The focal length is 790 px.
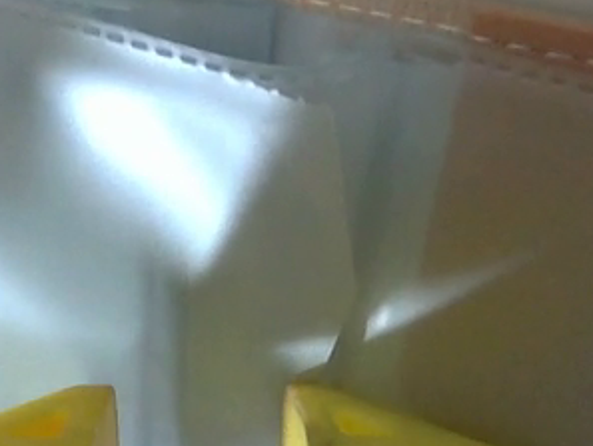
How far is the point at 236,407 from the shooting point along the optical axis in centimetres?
9.6

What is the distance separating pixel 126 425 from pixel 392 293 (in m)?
0.043

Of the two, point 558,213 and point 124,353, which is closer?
point 558,213

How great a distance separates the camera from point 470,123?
72 millimetres

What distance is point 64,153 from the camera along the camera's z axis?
0.283 ft

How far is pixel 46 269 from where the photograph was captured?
0.314ft

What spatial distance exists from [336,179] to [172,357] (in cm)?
3.3

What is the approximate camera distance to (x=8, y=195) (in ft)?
0.302

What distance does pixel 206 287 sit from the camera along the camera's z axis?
3.48 inches

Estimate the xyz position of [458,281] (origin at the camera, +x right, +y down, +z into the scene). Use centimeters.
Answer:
(1.5, 0.5, 8.0)

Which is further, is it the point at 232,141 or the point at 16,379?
the point at 16,379

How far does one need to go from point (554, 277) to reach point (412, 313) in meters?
0.014

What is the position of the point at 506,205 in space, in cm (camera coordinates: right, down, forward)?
(1.9, -0.2, 7.5)

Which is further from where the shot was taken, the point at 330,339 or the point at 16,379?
the point at 16,379

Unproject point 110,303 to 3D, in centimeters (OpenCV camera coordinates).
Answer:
(-2.3, 1.0, 9.4)

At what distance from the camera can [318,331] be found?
0.286 ft

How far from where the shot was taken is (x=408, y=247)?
0.079 m

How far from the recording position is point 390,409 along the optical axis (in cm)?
9.3

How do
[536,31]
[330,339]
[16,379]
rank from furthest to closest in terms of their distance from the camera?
[16,379] > [330,339] > [536,31]

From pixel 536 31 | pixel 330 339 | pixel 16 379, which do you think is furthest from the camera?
pixel 16 379
